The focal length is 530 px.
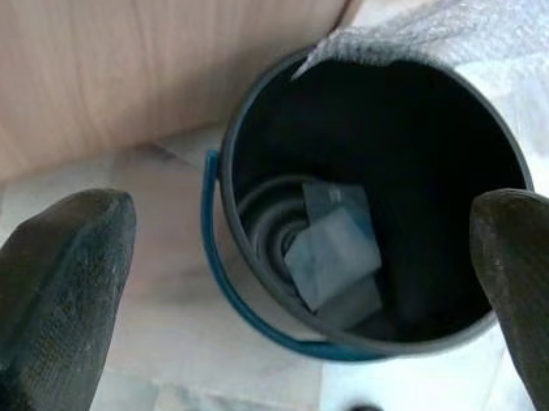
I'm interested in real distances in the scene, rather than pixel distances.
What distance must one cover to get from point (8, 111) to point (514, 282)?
462 millimetres

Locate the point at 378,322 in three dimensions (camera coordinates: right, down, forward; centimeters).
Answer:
(12.6, 14.3, 66.1)

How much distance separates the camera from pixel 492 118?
507 mm

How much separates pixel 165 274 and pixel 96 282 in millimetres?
607

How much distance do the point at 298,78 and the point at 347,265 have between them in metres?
0.289

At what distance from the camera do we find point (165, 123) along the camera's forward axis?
1.961 ft

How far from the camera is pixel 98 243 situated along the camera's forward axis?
0.079 m

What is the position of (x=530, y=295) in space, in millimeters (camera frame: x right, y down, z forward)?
(39, 14, 83)

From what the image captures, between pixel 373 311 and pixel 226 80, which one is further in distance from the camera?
pixel 373 311

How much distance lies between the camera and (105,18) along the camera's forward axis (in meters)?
0.381

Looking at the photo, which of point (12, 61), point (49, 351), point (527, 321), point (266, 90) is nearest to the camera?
point (49, 351)

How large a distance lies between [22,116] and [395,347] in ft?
1.239

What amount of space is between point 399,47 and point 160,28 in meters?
0.228

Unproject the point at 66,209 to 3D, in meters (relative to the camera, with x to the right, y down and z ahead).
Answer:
(-0.033, 0.001, 0.082)

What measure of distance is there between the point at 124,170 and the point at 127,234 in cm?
62.4

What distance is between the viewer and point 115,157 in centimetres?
70.1

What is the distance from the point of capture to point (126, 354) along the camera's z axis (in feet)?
2.092

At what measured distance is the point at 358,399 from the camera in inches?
26.71

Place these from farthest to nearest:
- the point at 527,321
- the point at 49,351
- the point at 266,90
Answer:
the point at 266,90, the point at 527,321, the point at 49,351

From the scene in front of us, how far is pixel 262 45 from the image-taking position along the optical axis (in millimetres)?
504

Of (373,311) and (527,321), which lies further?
(373,311)

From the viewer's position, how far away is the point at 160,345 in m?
0.649

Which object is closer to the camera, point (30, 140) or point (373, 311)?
point (30, 140)
